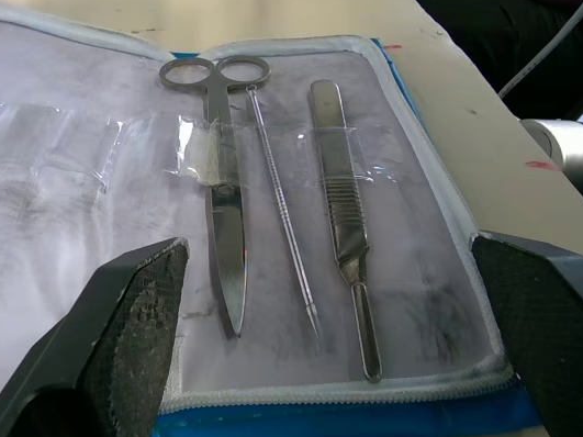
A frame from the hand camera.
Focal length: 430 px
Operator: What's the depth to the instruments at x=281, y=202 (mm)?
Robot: 124
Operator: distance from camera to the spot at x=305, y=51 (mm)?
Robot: 192
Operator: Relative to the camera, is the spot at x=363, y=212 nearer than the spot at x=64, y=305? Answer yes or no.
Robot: no
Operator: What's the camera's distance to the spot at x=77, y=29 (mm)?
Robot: 191
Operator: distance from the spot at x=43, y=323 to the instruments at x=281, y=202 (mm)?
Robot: 66
